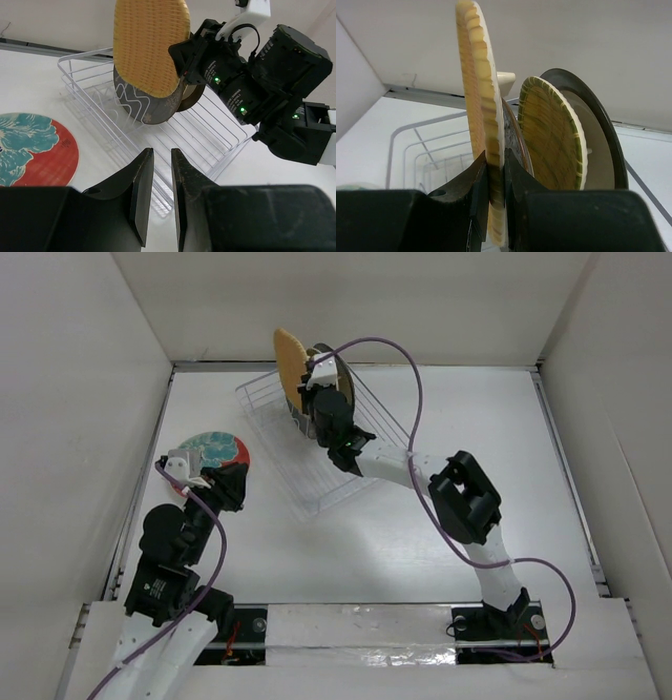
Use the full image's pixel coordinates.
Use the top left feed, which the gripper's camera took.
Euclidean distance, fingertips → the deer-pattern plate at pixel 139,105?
0.381 m.
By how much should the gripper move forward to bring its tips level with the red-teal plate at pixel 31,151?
0.131 m.
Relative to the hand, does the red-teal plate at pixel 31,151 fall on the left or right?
Left.
